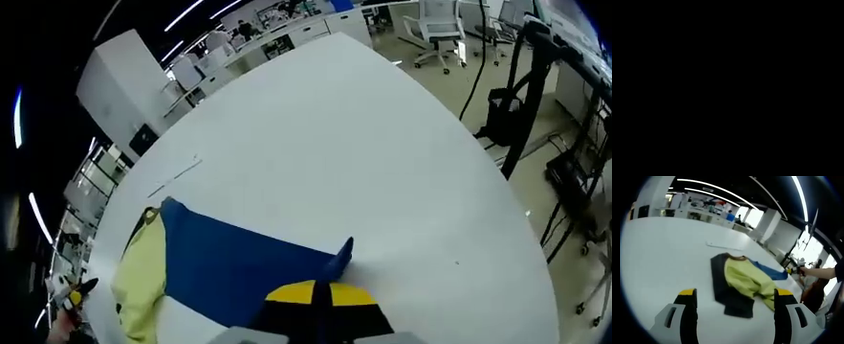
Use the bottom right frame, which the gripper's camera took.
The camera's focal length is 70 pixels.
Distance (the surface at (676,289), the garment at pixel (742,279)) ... 0.21 metres
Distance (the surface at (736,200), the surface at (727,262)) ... 6.64 metres
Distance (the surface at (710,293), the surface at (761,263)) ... 0.42 metres
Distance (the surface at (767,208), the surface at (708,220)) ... 3.66 metres
